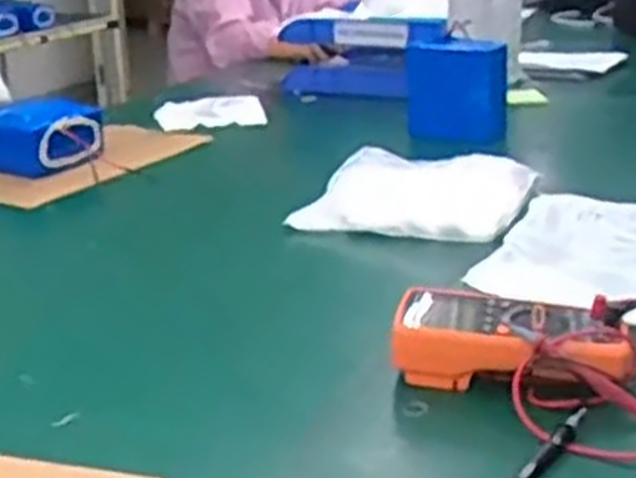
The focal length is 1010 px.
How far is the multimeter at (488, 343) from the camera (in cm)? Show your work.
Opposite edges: (391, 337), (635, 349)
Real size ≈ 19.8 cm
Apparent size = sqrt((635 - 391)^2 + (349 - 337)^2) = 244 px
Distance = focal length * real size / apparent size = 1010 * 19.8 / 244 = 82.0 cm
